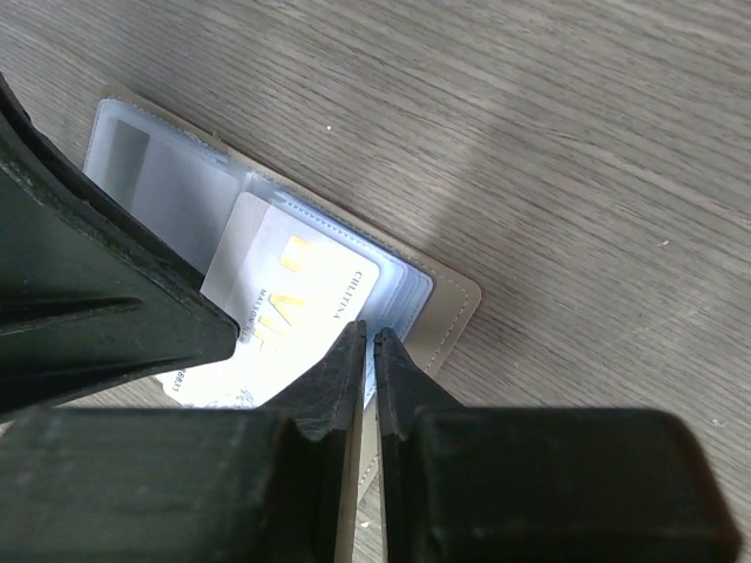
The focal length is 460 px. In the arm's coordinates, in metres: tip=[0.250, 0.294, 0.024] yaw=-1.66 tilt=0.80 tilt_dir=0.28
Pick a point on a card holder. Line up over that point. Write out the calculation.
Card holder: pixel (452, 305)
Going straight down, the gripper lands at: (368, 336)
Offset right in the picture ≈ 0.025 m
Offset up in the picture ≈ 0.010 m
Picture right, in the arm's axes = (cos(yaw), sin(yaw)) = (cos(-1.66), sin(-1.66)) = (-0.089, -0.996)
Picture up, in the arm's axes = (-sin(yaw), cos(yaw)) = (0.996, -0.089)
Move = offset right × picture right + offset up × picture up = 0.025 × (-0.089, -0.996) + 0.010 × (0.996, -0.089) = (0.008, -0.026) m
Goal = tip + move = (0.250, 0.294) + (0.008, -0.026) = (0.258, 0.268) m
Length of the move = √(0.008² + (-0.026)²) = 0.027 m
Lined up before moving (within 0.02 m)? 0.027 ≥ 0.02, so no
